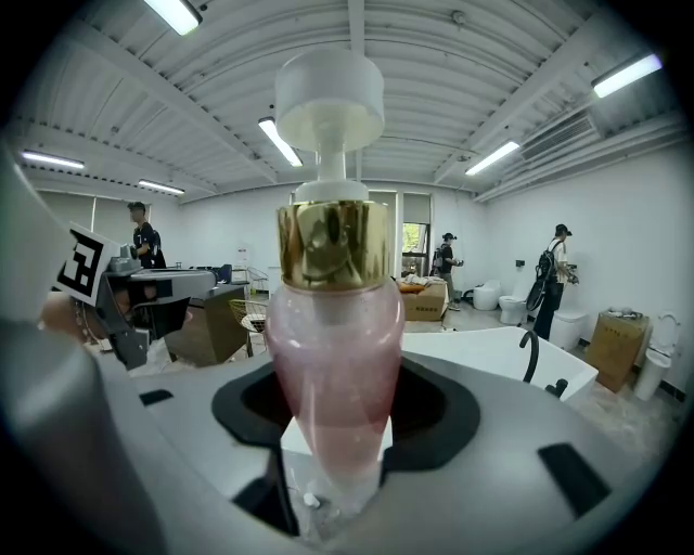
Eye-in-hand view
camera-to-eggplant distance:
Not in the image.
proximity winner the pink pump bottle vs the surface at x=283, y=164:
The pink pump bottle.
